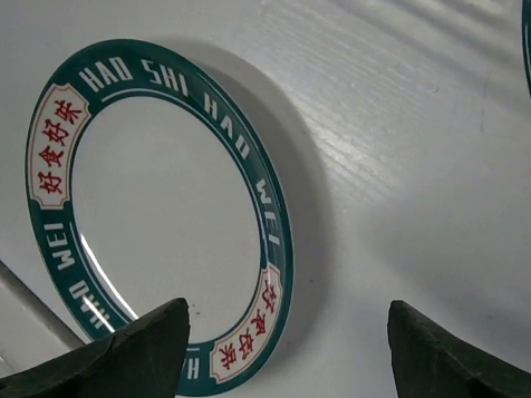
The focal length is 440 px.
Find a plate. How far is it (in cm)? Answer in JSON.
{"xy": [157, 206], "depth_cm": 26.1}
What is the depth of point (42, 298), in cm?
35.7
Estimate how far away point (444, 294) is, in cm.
19.4
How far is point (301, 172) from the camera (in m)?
0.210
